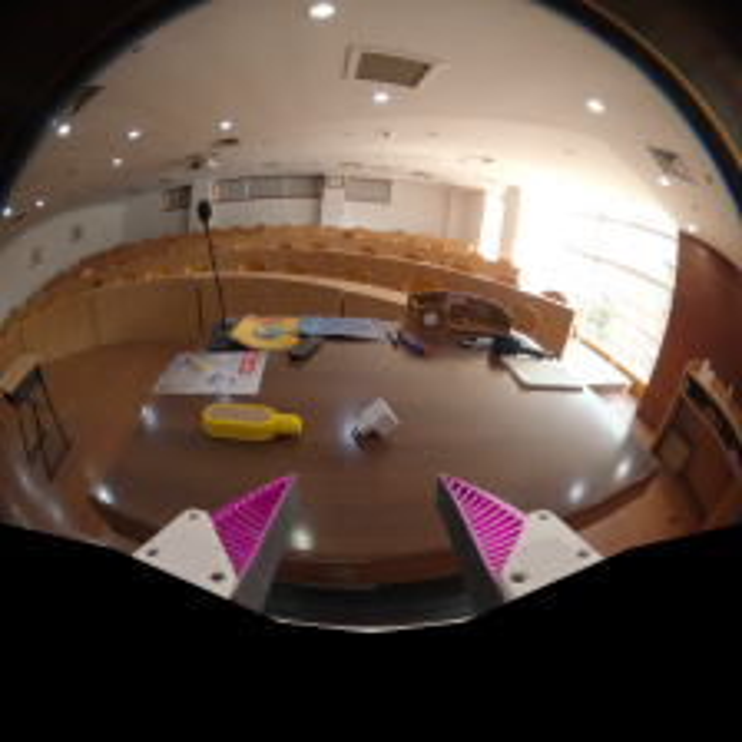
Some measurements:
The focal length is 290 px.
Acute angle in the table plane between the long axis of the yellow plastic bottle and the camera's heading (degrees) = 77
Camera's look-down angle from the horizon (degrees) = 28
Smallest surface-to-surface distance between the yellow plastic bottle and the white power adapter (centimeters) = 9.7
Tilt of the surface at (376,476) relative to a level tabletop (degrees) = 0
